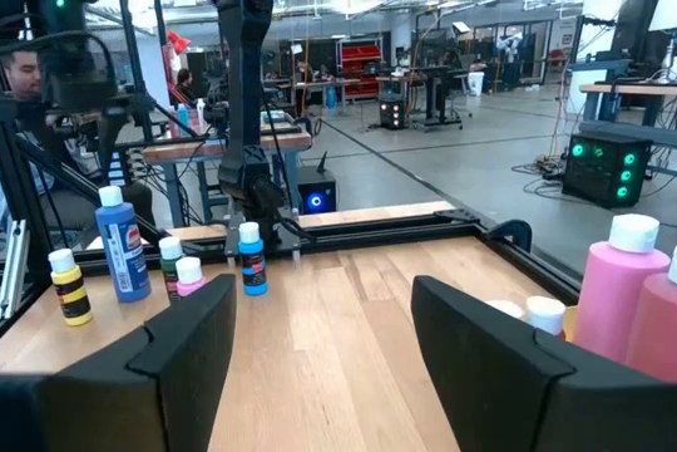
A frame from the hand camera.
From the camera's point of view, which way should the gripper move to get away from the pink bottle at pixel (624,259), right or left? left
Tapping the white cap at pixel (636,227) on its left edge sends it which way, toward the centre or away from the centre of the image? away from the centre
